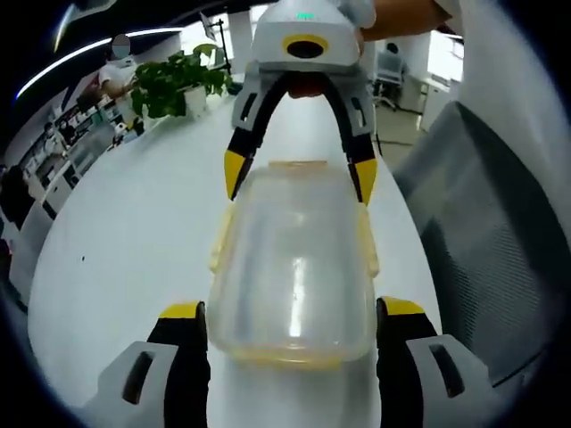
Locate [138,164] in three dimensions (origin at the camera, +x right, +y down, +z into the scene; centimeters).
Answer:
(-42.2, -13.9, 39.0)

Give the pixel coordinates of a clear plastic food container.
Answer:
(290, 259)

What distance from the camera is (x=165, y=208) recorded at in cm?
26.7

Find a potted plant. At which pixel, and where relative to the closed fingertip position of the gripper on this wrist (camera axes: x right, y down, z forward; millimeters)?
(178, 80), offset (-345, -468, 279)

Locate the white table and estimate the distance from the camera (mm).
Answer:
(134, 241), 226 mm

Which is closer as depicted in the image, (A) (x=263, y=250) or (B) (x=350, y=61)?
(B) (x=350, y=61)

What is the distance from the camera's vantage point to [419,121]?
2.420m

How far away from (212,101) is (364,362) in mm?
951

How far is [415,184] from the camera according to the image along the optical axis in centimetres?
26.0

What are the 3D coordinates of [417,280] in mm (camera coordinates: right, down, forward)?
(147, 76, 171)

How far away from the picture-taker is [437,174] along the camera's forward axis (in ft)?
0.708

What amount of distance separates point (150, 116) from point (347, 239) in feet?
2.481

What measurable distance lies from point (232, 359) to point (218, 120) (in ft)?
1.892

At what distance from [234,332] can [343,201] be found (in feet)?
0.569

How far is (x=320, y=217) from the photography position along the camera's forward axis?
0.197 meters

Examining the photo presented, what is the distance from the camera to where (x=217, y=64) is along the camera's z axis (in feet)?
4.808

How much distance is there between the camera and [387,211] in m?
0.238

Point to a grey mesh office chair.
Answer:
(482, 232)

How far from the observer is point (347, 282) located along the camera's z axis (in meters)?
0.159

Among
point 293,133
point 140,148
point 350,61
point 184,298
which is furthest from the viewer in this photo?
point 140,148

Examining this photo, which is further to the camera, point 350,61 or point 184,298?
point 184,298
